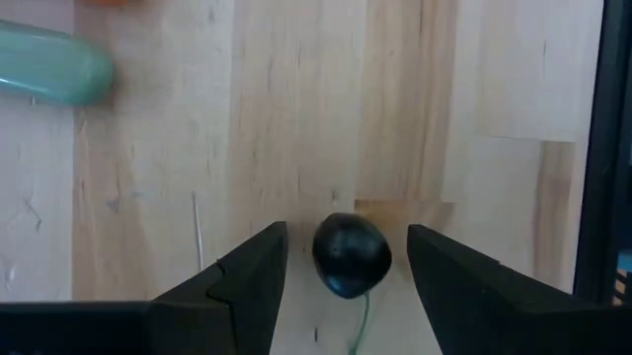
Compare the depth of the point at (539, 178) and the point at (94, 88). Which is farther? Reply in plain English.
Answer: the point at (539, 178)
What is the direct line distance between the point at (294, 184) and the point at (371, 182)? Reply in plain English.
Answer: It comes to 27 millimeters.
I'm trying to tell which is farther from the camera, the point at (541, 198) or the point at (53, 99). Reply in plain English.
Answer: The point at (541, 198) is farther.
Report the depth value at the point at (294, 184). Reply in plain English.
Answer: 107 millimeters from the camera.
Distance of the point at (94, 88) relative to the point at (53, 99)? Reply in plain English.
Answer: 10 millimeters
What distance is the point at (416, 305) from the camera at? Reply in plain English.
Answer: 119 millimeters from the camera.
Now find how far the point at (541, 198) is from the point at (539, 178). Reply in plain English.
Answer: Roughly 8 millimeters in a straight line.
